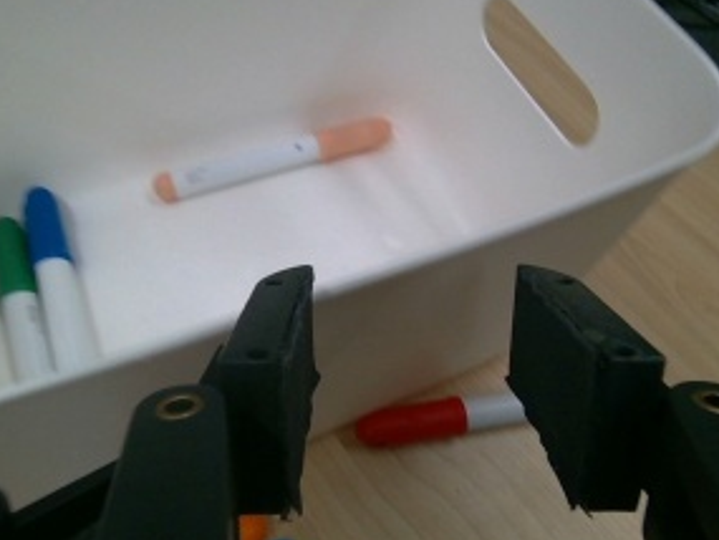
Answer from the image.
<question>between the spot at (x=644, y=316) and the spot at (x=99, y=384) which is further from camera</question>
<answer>spot at (x=644, y=316)</answer>
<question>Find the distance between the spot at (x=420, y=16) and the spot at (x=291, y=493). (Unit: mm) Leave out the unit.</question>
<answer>251</answer>
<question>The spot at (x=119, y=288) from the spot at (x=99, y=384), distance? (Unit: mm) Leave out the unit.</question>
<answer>173</answer>
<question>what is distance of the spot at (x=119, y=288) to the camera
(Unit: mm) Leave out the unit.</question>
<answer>261</answer>
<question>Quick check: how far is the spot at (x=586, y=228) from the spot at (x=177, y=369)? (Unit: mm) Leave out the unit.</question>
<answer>111</answer>
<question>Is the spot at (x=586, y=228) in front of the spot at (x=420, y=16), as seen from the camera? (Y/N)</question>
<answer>Y.</answer>
